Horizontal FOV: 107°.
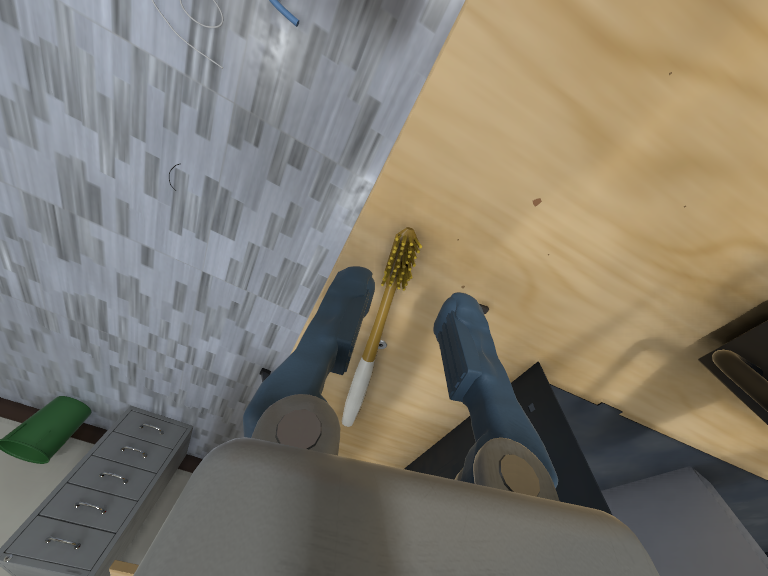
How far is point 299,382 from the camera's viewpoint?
71 millimetres

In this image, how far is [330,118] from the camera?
750 mm

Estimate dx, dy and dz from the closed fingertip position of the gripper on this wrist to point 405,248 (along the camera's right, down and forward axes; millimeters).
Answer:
(2, -27, 23)

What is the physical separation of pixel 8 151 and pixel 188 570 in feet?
4.85

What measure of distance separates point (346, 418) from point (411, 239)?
167 millimetres

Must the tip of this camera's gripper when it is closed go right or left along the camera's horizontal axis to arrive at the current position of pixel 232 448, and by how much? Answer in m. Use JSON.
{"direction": "left", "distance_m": 0.032}

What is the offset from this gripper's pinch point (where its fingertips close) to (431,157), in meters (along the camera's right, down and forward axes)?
(0.012, -0.064, 0.003)

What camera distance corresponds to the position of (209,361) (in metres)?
1.36

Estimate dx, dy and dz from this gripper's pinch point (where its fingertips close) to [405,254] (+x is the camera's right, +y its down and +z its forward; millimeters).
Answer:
(2, -23, 22)

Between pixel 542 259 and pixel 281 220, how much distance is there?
90.3cm

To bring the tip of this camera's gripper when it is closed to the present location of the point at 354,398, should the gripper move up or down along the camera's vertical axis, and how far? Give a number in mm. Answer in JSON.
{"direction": "down", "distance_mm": 77}

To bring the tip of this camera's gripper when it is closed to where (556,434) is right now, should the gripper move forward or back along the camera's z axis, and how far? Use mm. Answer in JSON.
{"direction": "forward", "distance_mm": 32}

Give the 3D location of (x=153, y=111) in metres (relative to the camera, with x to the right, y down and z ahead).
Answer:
(-0.630, -0.482, 0.775)

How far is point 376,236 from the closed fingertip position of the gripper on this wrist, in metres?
0.04

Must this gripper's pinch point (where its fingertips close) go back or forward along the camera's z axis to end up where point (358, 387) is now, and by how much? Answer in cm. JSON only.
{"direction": "forward", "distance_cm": 8.4}

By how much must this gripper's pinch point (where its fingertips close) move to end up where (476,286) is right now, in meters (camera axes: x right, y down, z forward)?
(0.043, -0.007, 0.038)

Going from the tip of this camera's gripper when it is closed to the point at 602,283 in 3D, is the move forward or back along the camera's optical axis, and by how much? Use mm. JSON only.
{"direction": "forward", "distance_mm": 30}

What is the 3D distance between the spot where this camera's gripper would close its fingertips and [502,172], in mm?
72

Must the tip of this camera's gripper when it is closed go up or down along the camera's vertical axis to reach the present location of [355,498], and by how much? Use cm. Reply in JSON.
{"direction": "down", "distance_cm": 2.3}

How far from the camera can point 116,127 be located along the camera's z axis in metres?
0.81
